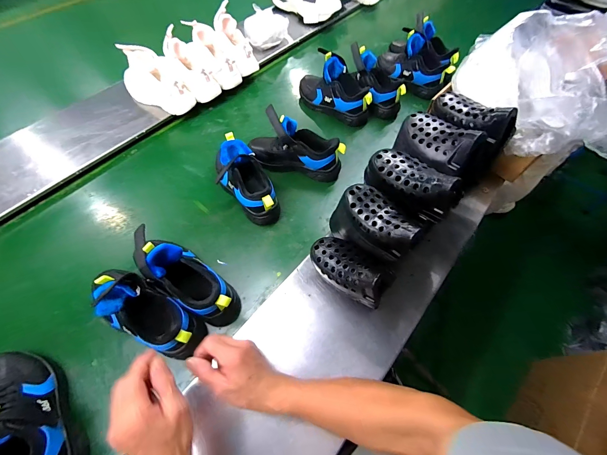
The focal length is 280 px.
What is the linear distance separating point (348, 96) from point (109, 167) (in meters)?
0.651

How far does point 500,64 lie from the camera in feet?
2.195

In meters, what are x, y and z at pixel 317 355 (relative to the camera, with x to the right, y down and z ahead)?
(0.024, 0.225, 0.485)

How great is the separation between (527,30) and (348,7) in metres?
0.742

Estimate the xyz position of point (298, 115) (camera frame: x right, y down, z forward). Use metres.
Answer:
(-0.016, -0.338, 0.832)

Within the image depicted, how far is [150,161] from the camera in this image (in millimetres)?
714

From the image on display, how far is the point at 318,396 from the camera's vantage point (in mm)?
373

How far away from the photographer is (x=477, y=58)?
0.690 metres

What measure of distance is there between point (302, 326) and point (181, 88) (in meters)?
0.662

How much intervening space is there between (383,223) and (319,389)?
0.800 ft

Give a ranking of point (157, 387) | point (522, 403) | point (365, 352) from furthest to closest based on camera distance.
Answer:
1. point (522, 403)
2. point (365, 352)
3. point (157, 387)

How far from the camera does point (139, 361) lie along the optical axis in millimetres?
335

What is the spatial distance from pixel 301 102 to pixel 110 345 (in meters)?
0.769

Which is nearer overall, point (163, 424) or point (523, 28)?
point (163, 424)

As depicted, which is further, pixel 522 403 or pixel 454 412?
pixel 522 403

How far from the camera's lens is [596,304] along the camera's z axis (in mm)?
1180

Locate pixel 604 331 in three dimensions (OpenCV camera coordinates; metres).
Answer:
(1.128, 0.390, 1.038)

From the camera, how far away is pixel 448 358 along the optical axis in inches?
44.67

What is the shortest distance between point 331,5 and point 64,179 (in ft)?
3.441

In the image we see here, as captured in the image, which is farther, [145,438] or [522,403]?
[522,403]

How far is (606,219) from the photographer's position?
1472 mm

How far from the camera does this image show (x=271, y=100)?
2.853 feet

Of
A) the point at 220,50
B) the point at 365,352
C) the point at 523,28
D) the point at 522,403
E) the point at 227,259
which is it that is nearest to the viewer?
the point at 365,352
